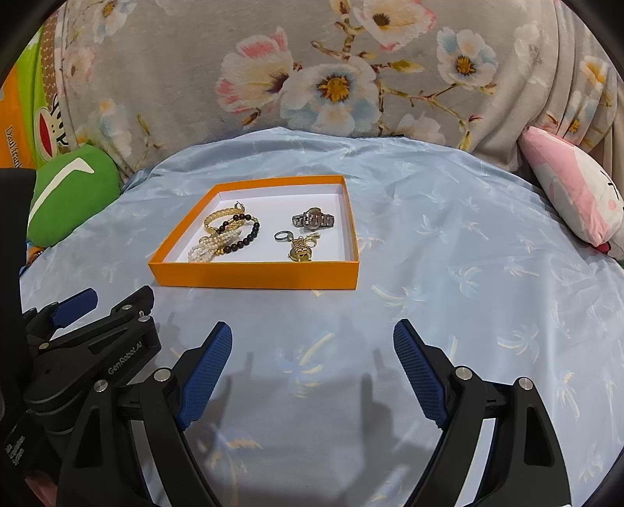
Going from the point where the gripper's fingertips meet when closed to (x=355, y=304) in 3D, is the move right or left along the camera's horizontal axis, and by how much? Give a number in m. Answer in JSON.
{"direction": "right", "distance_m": 0.033}

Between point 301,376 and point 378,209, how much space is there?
24.0 cm

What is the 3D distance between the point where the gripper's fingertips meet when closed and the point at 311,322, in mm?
55

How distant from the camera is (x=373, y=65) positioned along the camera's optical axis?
363mm

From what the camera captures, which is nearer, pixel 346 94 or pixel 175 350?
pixel 175 350

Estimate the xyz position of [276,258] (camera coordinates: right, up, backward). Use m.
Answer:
(-0.038, 0.004, -0.249)

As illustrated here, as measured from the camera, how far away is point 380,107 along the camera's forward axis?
17.56 inches

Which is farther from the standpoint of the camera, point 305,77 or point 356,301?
point 305,77

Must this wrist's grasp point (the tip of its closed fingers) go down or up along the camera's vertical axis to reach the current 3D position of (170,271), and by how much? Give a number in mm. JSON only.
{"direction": "up", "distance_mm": 28}

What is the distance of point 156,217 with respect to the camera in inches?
14.16

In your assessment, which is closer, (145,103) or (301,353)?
(301,353)

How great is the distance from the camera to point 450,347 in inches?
6.02

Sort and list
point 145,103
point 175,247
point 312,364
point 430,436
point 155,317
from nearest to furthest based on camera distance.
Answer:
point 430,436, point 312,364, point 155,317, point 175,247, point 145,103

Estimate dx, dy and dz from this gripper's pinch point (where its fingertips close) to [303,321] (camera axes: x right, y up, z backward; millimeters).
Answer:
(-9, -9, -56)

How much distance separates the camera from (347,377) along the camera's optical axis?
5.72 inches

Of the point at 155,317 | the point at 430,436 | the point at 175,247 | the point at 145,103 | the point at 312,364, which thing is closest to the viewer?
the point at 430,436

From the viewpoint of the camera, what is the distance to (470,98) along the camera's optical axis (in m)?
0.372

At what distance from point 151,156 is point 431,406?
72.1 cm

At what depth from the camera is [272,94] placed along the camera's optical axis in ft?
1.384

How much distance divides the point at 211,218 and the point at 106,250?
0.202 m

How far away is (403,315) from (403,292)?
0.026 meters

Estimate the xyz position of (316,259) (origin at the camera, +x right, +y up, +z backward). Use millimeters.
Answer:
(2, 3, -244)

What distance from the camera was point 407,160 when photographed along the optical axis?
0.399m

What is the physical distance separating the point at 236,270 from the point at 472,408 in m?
0.191

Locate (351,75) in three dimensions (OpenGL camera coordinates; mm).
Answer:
(78, 384, -383)

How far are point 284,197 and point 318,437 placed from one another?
0.321 m

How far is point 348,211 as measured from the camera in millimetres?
273
